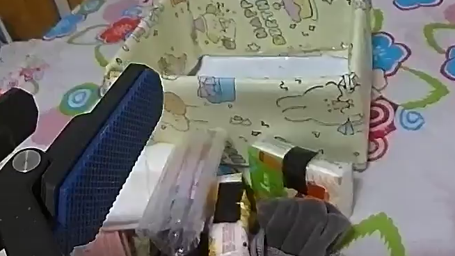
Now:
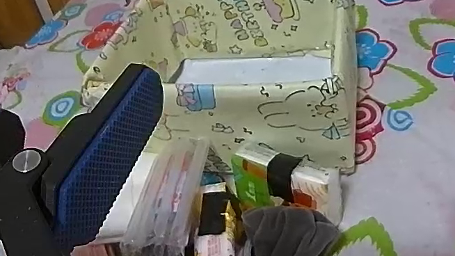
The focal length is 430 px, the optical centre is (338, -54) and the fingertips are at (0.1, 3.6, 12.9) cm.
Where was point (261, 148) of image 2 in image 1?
[277, 141]
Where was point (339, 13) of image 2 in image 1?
[357, 14]
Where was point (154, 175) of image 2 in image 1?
[171, 164]
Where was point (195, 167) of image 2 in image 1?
[212, 157]
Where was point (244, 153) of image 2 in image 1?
[261, 145]
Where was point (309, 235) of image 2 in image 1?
[321, 225]
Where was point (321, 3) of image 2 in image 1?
[339, 4]
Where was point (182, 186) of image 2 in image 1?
[200, 174]
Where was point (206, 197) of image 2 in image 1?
[222, 187]
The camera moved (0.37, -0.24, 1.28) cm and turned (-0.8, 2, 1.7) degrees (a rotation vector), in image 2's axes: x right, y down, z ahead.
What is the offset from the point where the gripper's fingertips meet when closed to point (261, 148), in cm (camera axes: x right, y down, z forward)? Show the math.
Same point in image 1: (277, 141)
Lens distortion: too large to triangulate
Depth ≈ 26.3 cm
Right of the camera ≈ -5.2 cm
Down from the camera ≈ 13.6 cm
Offset = (right, down, depth) - fingertips = (-5.2, 13.6, 26.3) - (0.1, 3.6, 12.9) = (-5.3, 10.0, 13.4) cm
Between the fingers? no
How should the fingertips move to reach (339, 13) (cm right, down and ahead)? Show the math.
Same point in image 1: (357, 14)
Lens distortion: small
With the camera's turn undone = (357, 14) rotated by (0.8, -2, -1.7) degrees = (344, 7)
Disparity in y = 7 - 13 = -6 px, too small to triangulate
Depth ≈ 32.7 cm
Right of the camera = (x - centre x) × depth / focal length = (339 - 338) × 32.7 / 430 = 0.1 cm
Down from the camera = (y - centre y) × depth / focal length = (13 - (-54)) × 32.7 / 430 = 5.1 cm
Offset = (right, down, depth) - fingertips = (0.1, 5.1, 32.7) - (0.1, 3.6, 12.9) = (0.0, 1.5, 19.8) cm
Between the fingers? no
